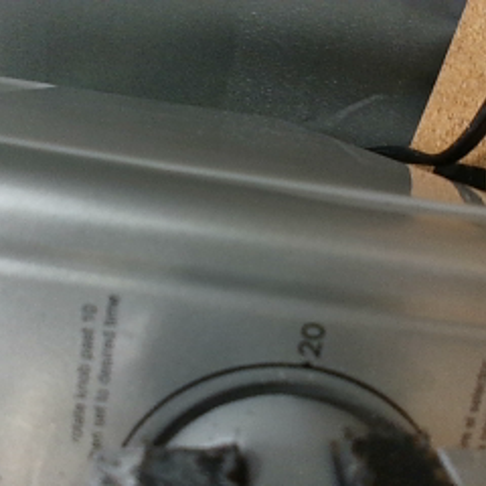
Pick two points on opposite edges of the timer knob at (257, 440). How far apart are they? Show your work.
Physical size ≈ 1.9 cm
Edges: (171, 440), (331, 440)
Size in pixels = 331 − 171 = 160 px
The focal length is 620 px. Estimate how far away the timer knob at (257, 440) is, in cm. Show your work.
Distance from the camera = focal length × physical size / size in pixels = 620 × 1.9 / 160 = 7.4 cm
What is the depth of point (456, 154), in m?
0.259
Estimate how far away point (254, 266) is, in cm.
7.0
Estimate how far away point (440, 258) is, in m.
0.072
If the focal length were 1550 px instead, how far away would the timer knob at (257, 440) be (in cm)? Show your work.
Distance from the camera = focal length × physical size / size in pixels = 1550 × 1.9 / 160 = 18.4 cm
